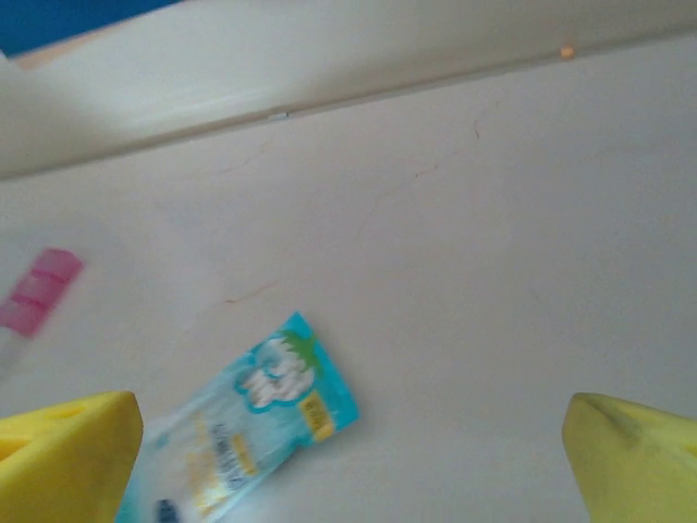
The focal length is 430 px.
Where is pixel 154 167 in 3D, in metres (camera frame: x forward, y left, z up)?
(0.502, 0.227, 0.111)

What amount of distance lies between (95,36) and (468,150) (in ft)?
1.356

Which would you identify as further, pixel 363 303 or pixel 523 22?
pixel 523 22

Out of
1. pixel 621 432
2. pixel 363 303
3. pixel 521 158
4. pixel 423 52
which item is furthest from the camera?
pixel 423 52

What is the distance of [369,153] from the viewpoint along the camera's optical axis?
0.394 meters

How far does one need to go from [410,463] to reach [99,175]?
1.654 ft

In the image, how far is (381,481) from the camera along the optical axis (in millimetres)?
234

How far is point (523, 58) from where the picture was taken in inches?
16.51

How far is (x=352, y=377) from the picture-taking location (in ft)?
0.898

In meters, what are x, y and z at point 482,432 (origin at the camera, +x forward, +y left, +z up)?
(0.233, -0.075, -0.093)

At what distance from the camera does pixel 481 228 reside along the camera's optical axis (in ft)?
1.013

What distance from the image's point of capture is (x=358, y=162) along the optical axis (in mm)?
392

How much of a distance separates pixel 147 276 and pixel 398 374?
25.6 centimetres

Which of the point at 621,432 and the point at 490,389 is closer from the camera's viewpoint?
the point at 621,432

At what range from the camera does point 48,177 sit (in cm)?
57.5

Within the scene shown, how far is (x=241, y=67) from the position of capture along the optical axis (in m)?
0.469

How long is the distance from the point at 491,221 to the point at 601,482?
24.5 cm
